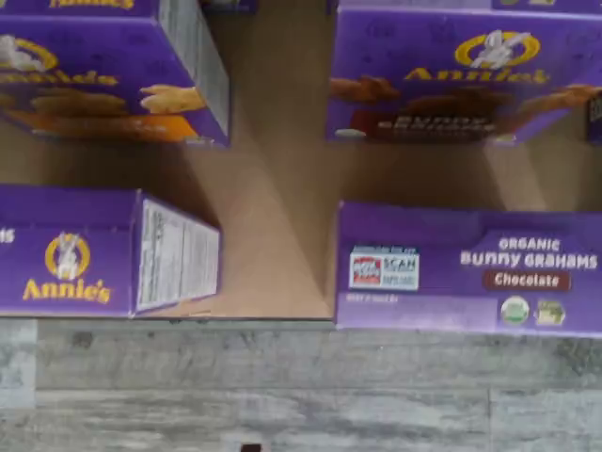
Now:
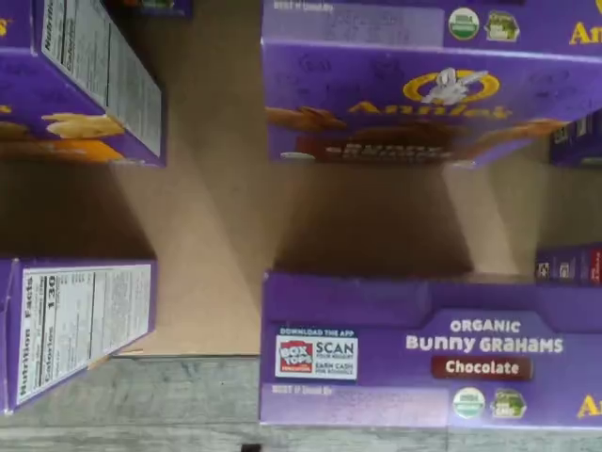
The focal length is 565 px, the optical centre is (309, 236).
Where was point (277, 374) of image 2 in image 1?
[350, 285]
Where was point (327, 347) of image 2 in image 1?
[393, 262]
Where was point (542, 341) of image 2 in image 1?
[579, 257]
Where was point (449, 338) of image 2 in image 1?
[497, 254]
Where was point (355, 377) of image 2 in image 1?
[416, 287]
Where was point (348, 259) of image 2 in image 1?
hidden
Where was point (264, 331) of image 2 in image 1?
[340, 250]
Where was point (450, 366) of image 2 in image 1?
[498, 279]
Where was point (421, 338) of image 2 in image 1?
[474, 254]
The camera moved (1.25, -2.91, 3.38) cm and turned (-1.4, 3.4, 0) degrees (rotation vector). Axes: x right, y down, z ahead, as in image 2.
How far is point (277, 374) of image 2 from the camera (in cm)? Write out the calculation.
Match in image 1: (350, 285)
Lens distortion: small
Without the rotation = (350, 285) rotated by (1.4, -3.4, 0) degrees = (316, 271)
Parallax in y = 271 - 374 = -103 px
Pixels from centre = 271 - 236 = 35 px
Depth = (focal length · move down - pixels from centre · move ahead) / parallax = (565 · (-2.91) - 35 · 3.38) / (-103) = (-1644.15 - 118.3) / (-103) = -1762.45 / (-103) = 17.1 cm
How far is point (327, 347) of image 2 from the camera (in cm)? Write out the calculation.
Match in image 1: (393, 262)
Lens distortion: small
Without the rotation = (393, 262) rotated by (1.4, -3.4, 0) degrees = (359, 248)
Parallax in y = 248 - 347 = -99 px
Pixels from centre = 248 - 236 = 12 px
Depth = (focal length · move down - pixels from centre · move ahead) / parallax = (565 · (-2.91) - 12 · 3.38) / (-99) = (-1644.15 - 40.56) / (-99) = -1684.71 / (-99) = 17.0 cm
